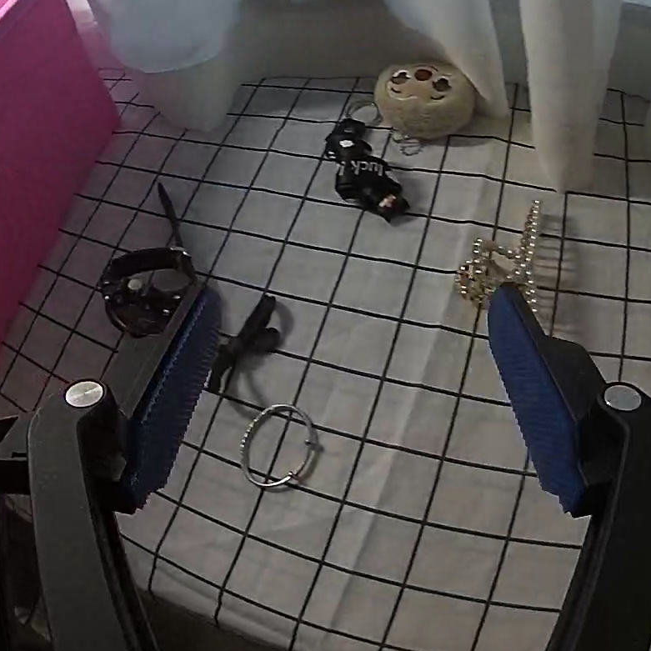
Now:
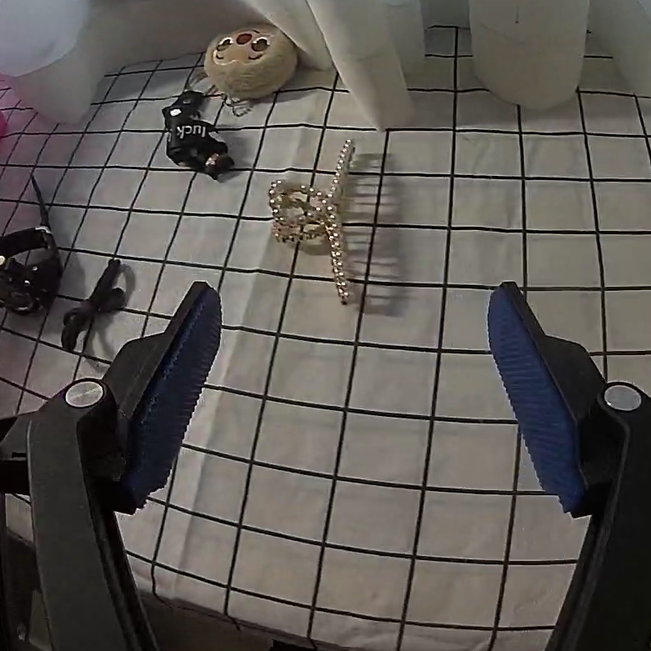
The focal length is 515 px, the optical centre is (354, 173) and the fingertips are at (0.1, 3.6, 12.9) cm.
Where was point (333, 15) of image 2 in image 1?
[561, 76]
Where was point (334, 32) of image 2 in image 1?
[556, 93]
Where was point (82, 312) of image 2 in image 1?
[228, 350]
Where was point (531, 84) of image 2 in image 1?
out of view
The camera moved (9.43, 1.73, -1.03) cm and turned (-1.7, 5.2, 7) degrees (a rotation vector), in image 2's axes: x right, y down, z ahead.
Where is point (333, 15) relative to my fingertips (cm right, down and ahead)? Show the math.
In image 1: (561, 76)
Lens distortion: too large to triangulate
Depth by eye ~ 28.7 cm
Right of the camera ~ -1.2 cm
Down from the camera ~ -9.1 cm
Offset = (right, down, depth) - fingertips = (-1.2, -9.1, 28.7) - (0.1, 3.6, 12.9) = (-1.3, -12.7, 15.8) cm
Between the fingers? no
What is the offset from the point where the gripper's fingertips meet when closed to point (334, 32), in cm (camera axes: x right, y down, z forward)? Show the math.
In image 1: (556, 93)
Lens distortion: too large to triangulate
Depth by eye ~ 29.9 cm
Right of the camera ~ -1.2 cm
Down from the camera ~ -8.4 cm
Offset = (right, down, depth) - fingertips = (-1.2, -8.4, 29.9) - (0.1, 3.6, 12.9) = (-1.3, -12.0, 17.0) cm
Between the fingers? no
